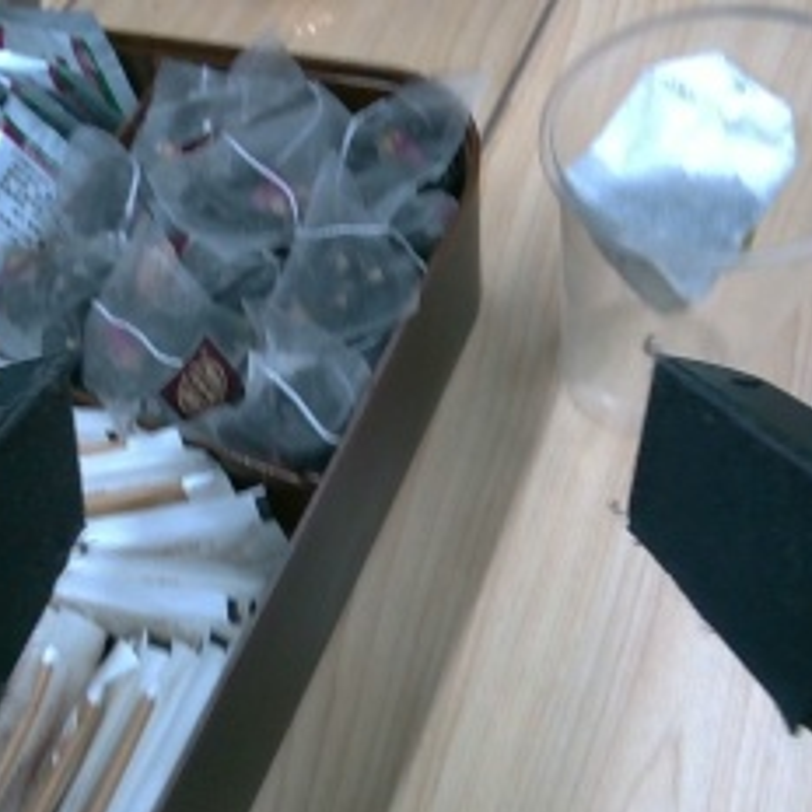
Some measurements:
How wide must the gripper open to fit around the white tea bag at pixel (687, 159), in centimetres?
4.0 cm
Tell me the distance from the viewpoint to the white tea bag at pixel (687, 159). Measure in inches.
6.5 in
